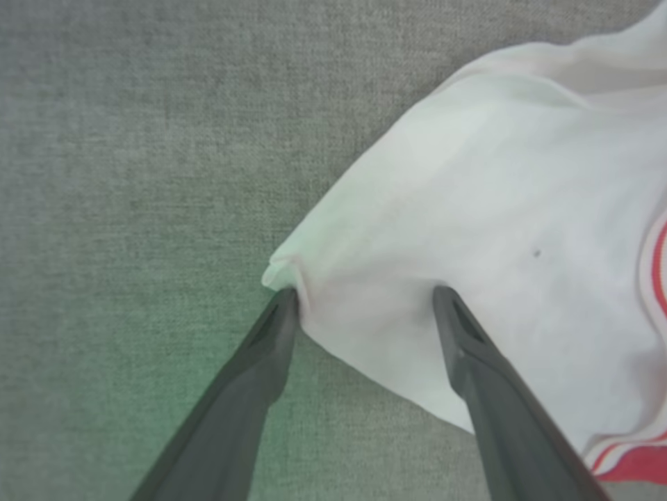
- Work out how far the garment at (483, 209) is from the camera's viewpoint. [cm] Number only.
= 9.1
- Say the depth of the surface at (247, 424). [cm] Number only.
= 7.1
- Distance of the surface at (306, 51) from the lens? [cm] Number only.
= 8.9
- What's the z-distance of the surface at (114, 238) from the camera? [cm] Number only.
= 9.5
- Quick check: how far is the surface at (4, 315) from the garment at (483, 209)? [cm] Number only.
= 13.2
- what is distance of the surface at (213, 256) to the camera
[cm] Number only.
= 9.5
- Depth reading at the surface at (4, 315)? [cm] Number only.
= 9.7
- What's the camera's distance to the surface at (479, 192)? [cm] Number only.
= 9.0
